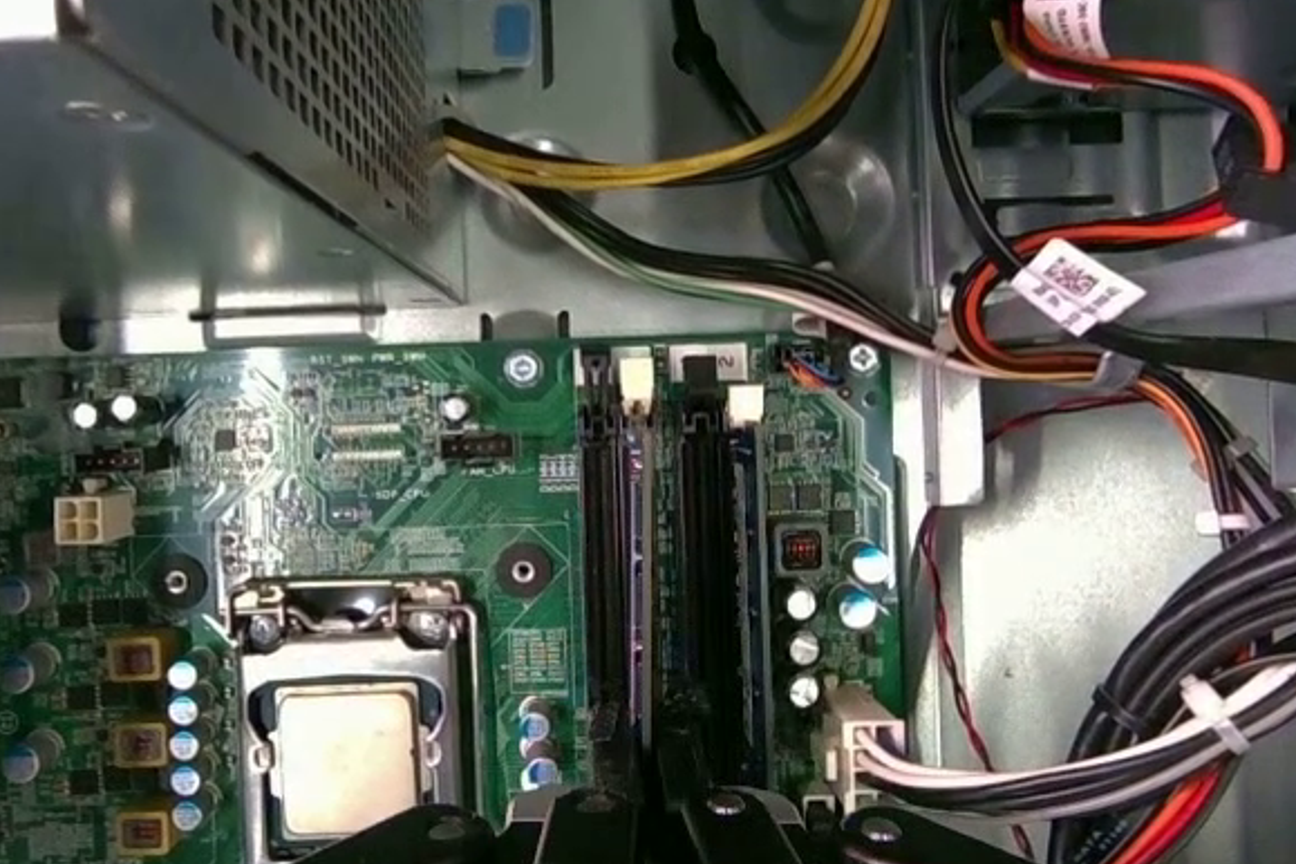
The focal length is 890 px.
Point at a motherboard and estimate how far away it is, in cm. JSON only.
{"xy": [220, 607], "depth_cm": 19.0}
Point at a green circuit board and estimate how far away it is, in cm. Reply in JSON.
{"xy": [269, 462], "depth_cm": 19.1}
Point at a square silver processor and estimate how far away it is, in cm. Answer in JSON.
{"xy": [345, 739], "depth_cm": 18.4}
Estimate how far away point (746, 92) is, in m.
0.200
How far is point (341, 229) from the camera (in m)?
0.109
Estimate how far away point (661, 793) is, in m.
0.118
